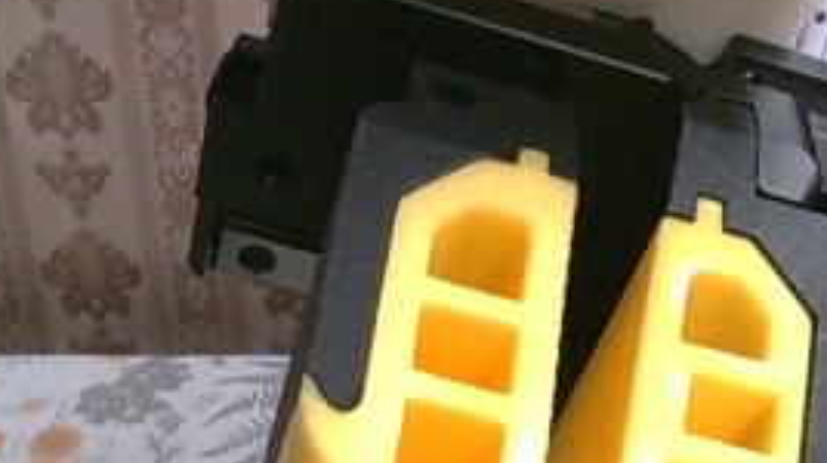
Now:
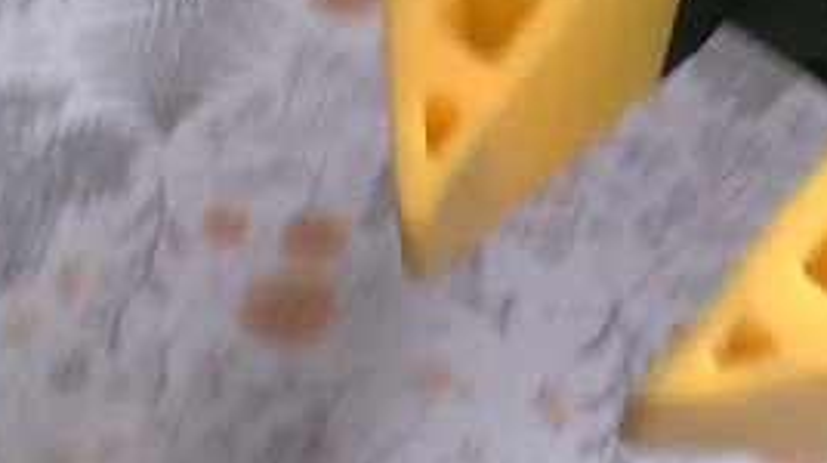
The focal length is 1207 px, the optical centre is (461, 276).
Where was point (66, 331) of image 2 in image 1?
out of view
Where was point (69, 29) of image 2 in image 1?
out of view
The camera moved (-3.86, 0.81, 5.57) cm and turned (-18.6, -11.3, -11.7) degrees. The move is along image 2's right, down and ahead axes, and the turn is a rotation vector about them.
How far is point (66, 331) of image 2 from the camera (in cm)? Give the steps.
Same point in image 1: out of view, so can't triangulate
Estimated depth: about 47.2 cm
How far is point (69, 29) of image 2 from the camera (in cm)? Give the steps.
Same point in image 1: out of view, so can't triangulate
Estimated depth: about 60.3 cm
